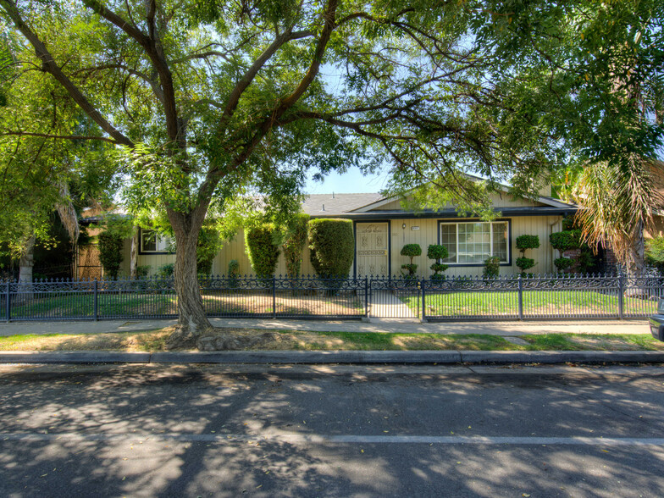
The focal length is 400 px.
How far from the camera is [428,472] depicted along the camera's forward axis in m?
3.39

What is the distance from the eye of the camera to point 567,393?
5.37m

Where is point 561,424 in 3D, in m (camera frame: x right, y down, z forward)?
(2.51, 1.93, 4.33)

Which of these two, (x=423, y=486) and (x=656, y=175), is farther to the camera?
(x=656, y=175)

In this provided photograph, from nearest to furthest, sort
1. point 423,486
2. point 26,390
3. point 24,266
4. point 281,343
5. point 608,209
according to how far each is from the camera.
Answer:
point 423,486, point 26,390, point 281,343, point 608,209, point 24,266

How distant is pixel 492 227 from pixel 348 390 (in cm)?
1232

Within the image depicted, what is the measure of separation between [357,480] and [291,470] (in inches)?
23.2

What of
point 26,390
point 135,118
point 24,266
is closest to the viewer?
point 26,390

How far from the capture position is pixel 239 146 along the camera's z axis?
755cm

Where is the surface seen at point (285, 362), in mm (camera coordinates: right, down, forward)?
(-827, 2029, 7091)

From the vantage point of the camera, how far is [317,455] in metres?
3.71

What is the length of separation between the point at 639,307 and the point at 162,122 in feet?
41.7

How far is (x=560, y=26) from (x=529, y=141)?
1890mm

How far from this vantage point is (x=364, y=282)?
32.9ft

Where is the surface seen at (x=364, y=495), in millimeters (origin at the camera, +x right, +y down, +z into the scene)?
(252, 1909, 3056)

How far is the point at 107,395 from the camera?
545 cm

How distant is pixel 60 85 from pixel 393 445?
31.1 ft

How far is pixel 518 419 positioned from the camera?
4466 millimetres

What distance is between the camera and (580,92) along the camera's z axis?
5.91m

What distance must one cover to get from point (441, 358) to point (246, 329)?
160 inches

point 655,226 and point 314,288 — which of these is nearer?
point 314,288

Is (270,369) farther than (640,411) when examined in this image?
Yes

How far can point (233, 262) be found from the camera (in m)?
15.4
